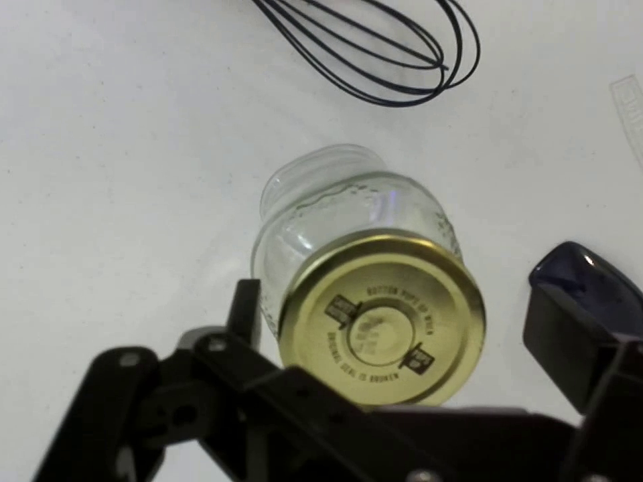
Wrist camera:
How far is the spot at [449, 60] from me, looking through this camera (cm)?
I'd estimate 30.0 cm.

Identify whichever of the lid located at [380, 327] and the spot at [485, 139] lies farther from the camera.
The farther one is the spot at [485, 139].

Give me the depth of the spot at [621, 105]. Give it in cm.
Somewhere near 31.2 cm.

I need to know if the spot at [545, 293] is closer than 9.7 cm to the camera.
no

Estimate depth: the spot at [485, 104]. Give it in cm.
Around 30.8 cm.

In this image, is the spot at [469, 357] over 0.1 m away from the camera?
yes

